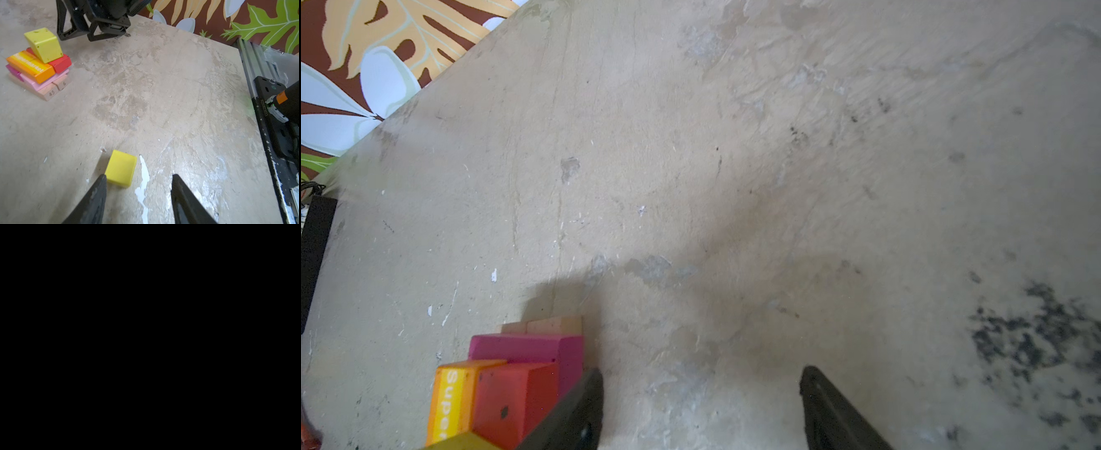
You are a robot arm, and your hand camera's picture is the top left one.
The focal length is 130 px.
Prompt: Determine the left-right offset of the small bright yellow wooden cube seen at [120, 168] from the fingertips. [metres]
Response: 0.019 metres left

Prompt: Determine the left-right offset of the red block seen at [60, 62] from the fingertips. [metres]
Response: 0.117 metres left

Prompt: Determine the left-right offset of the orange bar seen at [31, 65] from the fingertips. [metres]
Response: 0.149 metres left

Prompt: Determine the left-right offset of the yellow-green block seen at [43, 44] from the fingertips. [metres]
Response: 0.123 metres left

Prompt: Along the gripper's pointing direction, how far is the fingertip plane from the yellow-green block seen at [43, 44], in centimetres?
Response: 12.6 centimetres

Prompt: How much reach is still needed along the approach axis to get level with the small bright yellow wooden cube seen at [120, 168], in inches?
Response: 1.4 inches

